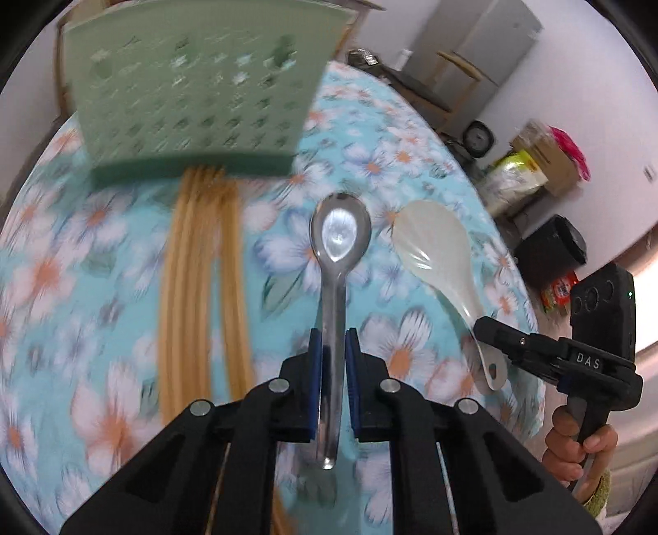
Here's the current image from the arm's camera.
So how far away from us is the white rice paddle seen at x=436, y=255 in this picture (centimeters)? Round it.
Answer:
20 cm
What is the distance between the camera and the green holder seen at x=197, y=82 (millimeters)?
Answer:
104 mm
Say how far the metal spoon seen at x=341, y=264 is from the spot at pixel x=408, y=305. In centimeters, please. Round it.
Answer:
6 cm
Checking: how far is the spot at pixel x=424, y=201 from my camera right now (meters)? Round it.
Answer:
0.23 m
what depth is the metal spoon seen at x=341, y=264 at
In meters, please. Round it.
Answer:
0.16 m
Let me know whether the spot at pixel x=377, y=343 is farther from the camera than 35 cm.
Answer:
no
